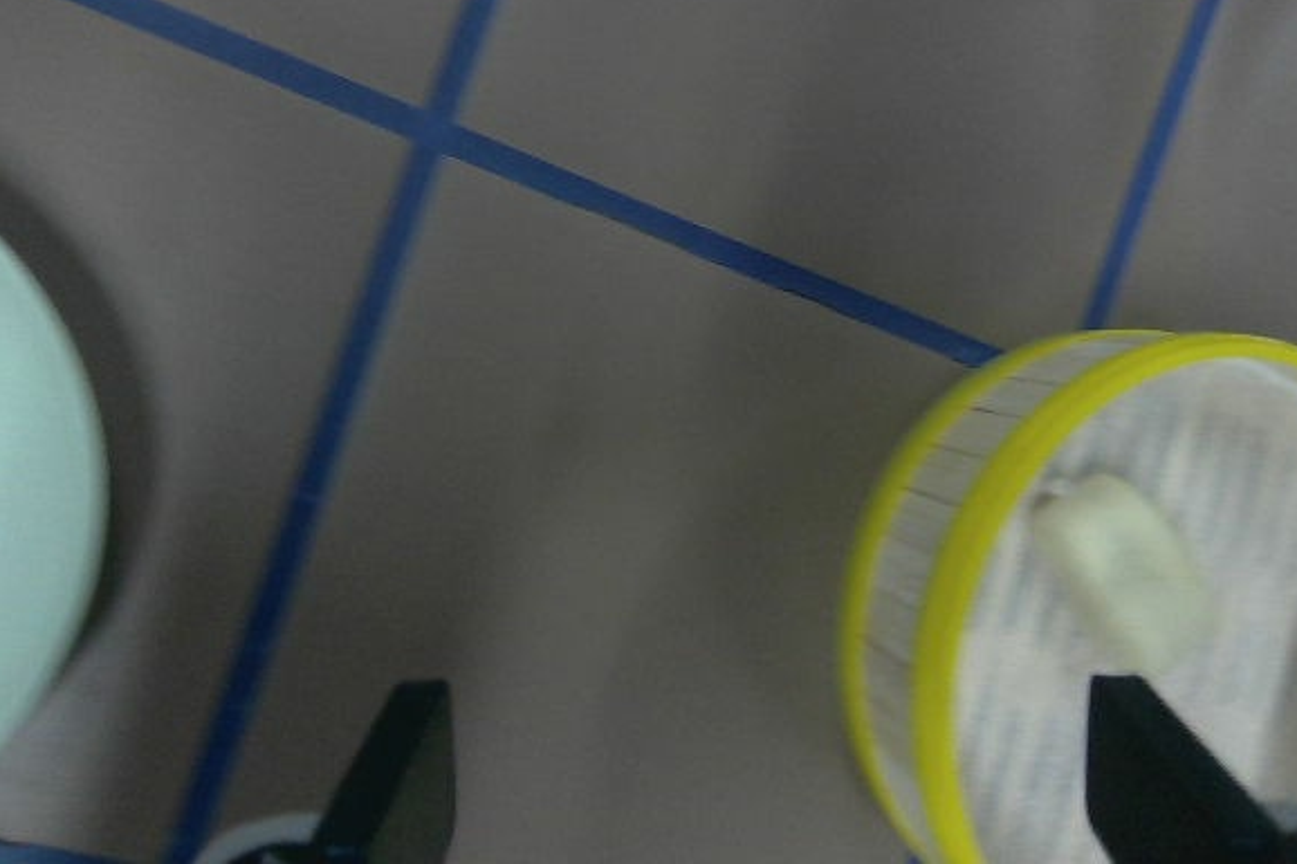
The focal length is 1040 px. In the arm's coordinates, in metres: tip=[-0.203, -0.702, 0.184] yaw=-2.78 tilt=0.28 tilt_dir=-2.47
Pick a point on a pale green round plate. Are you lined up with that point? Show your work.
Pale green round plate: pixel (30, 427)
Where the gripper would land: (569, 496)
Gap right in the picture: about -0.150 m
Gap up in the picture: about 0.029 m
Picture right, in the arm's axes = (cos(yaw), sin(yaw)) = (cos(-2.78), sin(-2.78)) = (-0.935, -0.354)
Picture up, in the arm's axes = (-sin(yaw), cos(yaw)) = (0.354, -0.935)
Move = gap right * picture right + gap up * picture up = -0.150 * (-0.935, -0.354) + 0.029 * (0.354, -0.935) = (0.151, 0.026) m
Goal = tip + move = (-0.203, -0.702) + (0.151, 0.026) = (-0.052, -0.676) m
Distance to move = sqrt(0.151^2 + 0.026^2) = 0.153 m
Lined up (within 0.02 m)? 0.153 >= 0.02, so no
